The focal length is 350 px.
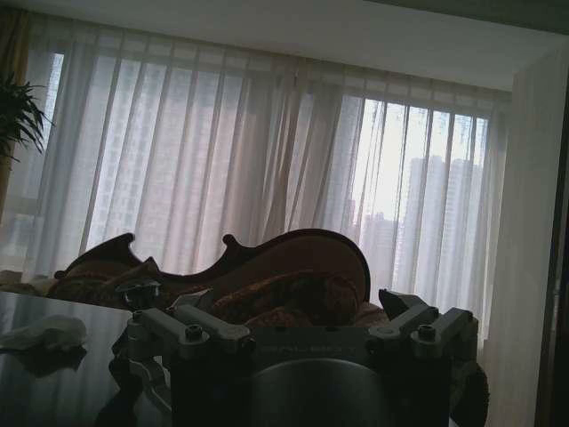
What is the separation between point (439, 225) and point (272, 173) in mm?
1302

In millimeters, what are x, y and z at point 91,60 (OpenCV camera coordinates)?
(-1407, -1157, 2560)

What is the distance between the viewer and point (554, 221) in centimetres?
168.3

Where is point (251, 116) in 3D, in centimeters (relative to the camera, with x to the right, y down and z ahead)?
(-21.8, -74.5, 258.2)

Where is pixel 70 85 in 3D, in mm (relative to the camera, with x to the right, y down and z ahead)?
(-1549, -965, 2545)

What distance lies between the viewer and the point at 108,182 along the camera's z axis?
250.5cm

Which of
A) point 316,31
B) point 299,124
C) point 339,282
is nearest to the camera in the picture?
point 339,282

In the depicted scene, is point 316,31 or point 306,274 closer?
point 306,274

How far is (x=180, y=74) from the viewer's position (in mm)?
2577

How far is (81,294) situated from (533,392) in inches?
85.48

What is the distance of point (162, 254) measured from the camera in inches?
97.99

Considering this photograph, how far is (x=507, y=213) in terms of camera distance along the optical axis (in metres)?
2.035

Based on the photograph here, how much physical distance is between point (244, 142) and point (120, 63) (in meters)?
1.102

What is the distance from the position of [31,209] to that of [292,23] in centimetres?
220.3

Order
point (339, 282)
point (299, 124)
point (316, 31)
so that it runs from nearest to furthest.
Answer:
point (339, 282) → point (316, 31) → point (299, 124)

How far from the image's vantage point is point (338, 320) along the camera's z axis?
1.579 m

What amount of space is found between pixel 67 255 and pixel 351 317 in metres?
2.040

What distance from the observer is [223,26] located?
86.55 inches

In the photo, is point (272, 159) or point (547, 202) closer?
point (547, 202)

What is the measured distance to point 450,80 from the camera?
244.6 centimetres

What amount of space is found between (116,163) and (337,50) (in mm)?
1734

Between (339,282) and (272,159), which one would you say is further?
(272,159)

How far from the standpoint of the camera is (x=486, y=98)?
8.799ft
